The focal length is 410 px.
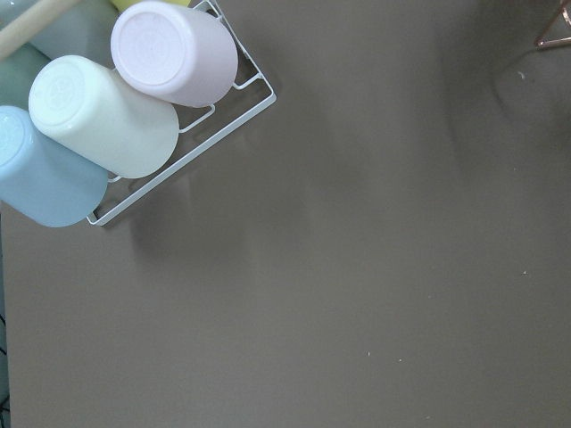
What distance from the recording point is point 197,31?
0.266 meters

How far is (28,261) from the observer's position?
441mm

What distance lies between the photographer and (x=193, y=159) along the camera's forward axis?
420 millimetres

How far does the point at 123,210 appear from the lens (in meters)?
0.428

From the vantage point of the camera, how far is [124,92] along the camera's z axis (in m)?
0.277

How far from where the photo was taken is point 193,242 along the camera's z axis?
41.1 centimetres

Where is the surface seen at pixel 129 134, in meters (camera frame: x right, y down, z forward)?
(-0.109, -0.058, 0.290)

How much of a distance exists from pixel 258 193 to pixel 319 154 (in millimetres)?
70

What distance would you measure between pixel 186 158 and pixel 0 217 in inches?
8.87

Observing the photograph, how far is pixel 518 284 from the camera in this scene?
353 mm

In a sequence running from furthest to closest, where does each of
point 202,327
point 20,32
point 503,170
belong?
1. point 202,327
2. point 503,170
3. point 20,32

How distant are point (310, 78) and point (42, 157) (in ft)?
0.812

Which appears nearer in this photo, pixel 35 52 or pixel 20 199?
pixel 20 199

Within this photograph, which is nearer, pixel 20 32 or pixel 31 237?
pixel 20 32

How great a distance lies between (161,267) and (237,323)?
95 millimetres

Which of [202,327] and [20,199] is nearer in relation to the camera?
[20,199]

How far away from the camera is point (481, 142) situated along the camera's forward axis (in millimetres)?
372

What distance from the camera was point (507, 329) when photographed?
13.79 inches

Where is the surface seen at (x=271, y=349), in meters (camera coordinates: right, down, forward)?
(-0.013, 0.124, 0.384)

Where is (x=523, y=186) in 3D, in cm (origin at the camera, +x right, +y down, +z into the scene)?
(20.7, -2.6, 36.1)

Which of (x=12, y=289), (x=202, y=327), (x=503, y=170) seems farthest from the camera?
(x=12, y=289)

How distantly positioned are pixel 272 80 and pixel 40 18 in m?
0.205

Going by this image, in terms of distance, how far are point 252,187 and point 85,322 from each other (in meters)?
0.219
